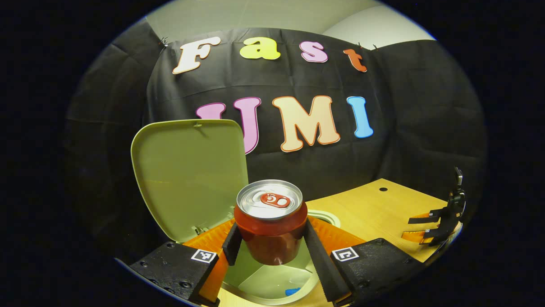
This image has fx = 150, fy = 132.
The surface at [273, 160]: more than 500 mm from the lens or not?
Yes.

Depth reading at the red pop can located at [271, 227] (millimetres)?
89 mm.

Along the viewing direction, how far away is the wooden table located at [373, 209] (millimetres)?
537 mm.

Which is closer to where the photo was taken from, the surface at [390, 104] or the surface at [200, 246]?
The surface at [200, 246].

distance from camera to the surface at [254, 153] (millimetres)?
657 mm.

